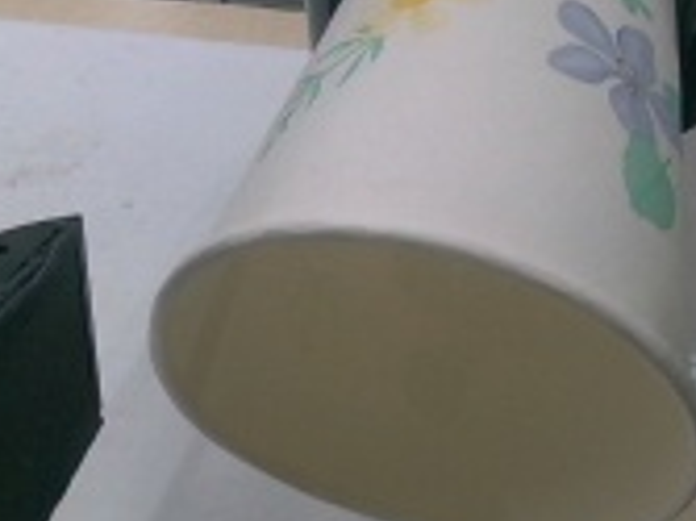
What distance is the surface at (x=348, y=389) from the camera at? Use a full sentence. The camera is separated from the surface at (x=348, y=389) by 10.3 centimetres.
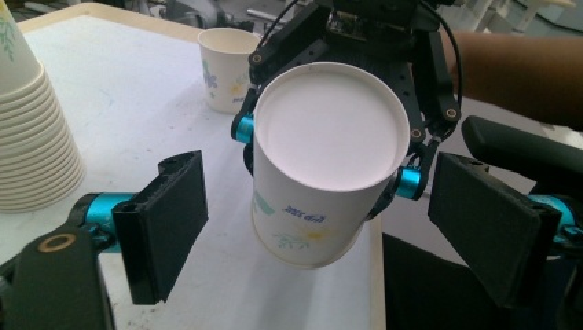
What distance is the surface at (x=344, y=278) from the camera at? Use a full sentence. The camera is separated from the surface at (x=344, y=278) by 23.2 centimetres.
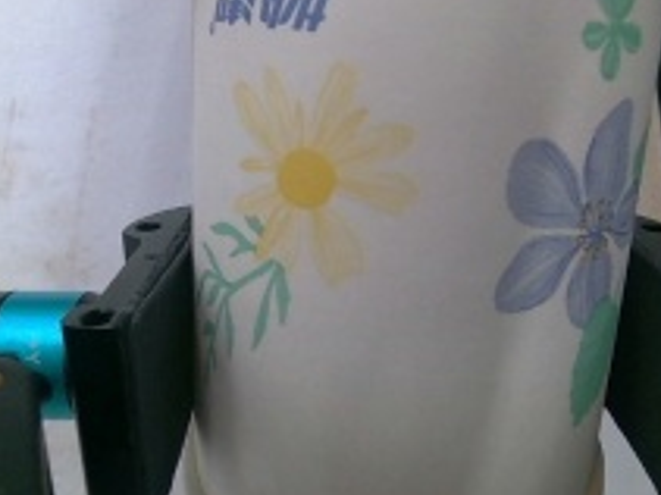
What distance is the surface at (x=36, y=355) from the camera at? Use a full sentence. The camera is separated from the surface at (x=36, y=355) by 7.1 centimetres.
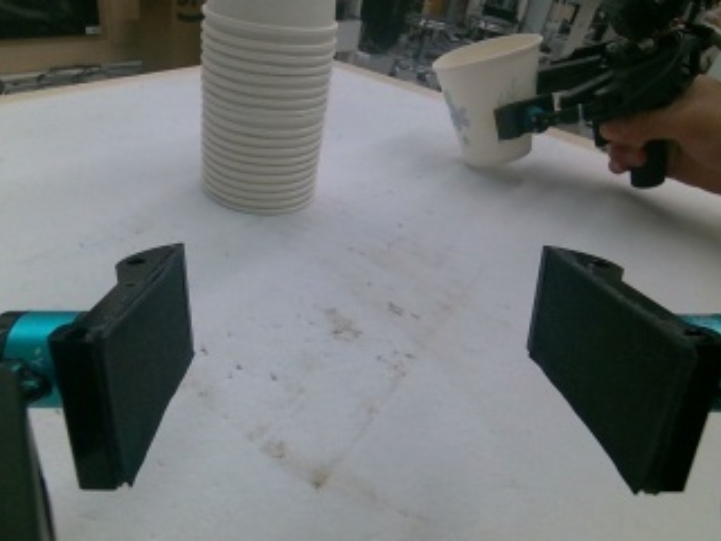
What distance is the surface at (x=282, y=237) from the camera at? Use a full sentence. The camera is separated from the surface at (x=282, y=237) by 26.9 centimetres.
